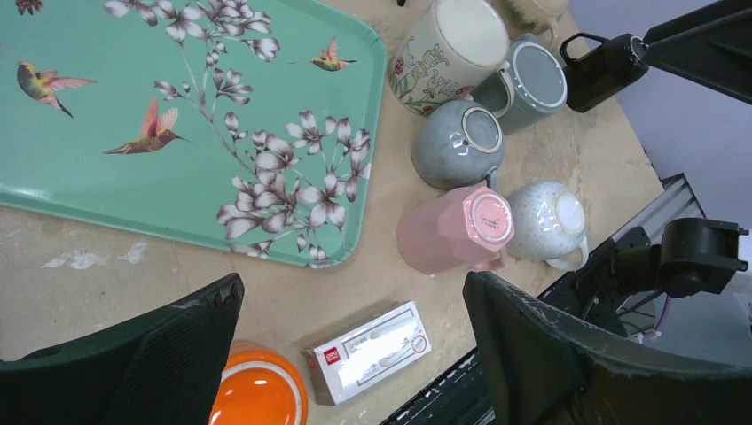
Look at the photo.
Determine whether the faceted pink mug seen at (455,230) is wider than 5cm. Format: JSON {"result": true}
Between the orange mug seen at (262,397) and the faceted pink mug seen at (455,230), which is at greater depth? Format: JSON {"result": "faceted pink mug"}
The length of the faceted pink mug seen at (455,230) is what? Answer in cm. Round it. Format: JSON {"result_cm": 12}
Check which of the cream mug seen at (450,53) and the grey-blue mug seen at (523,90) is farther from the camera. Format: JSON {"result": "grey-blue mug"}
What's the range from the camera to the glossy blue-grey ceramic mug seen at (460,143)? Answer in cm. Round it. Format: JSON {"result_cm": 39}
